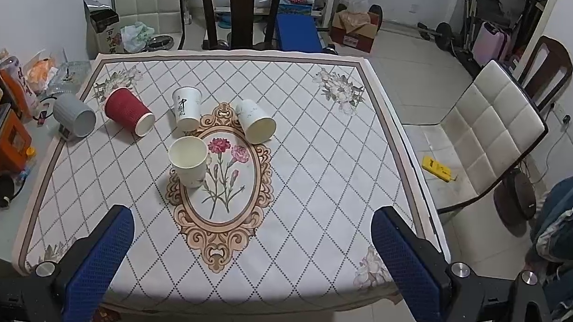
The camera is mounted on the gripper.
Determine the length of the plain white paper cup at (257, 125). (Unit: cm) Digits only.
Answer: 10.2
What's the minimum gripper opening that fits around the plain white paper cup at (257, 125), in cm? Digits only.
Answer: 6.3
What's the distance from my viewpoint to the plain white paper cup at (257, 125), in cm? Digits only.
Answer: 61.1
